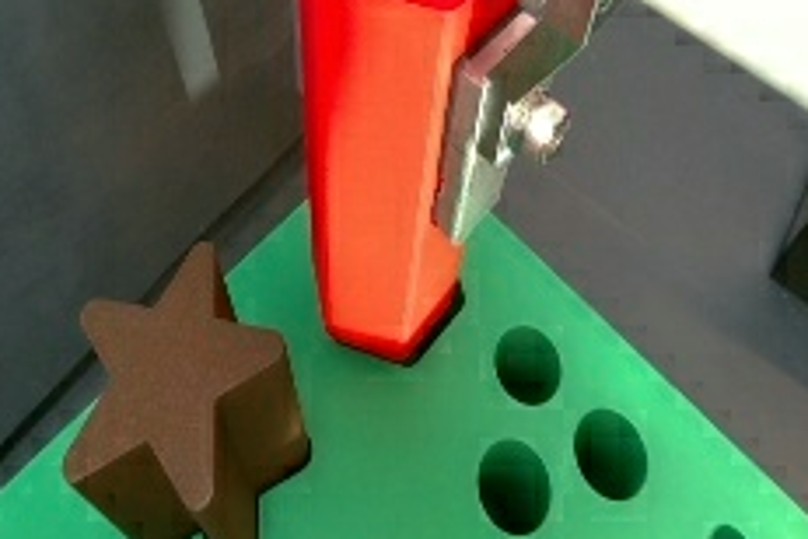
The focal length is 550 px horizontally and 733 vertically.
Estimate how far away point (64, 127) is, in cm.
23.4
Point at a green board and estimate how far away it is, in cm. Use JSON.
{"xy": [536, 505], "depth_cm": 17.8}
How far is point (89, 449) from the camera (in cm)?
12.3
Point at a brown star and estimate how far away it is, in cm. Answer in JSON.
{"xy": [197, 418], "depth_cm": 12.6}
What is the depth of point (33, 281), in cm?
22.9
